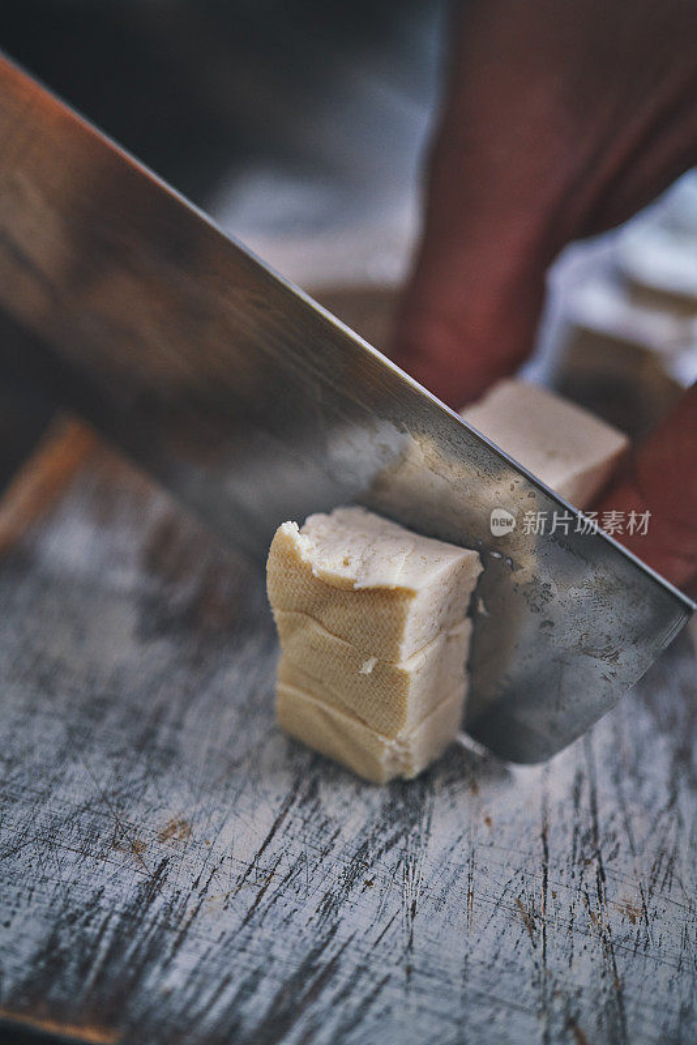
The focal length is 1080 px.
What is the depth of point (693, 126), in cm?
28.8
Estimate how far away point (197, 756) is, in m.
0.256
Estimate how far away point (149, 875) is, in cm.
22.9
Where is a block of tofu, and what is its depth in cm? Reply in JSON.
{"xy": [371, 581], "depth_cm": 22.1}
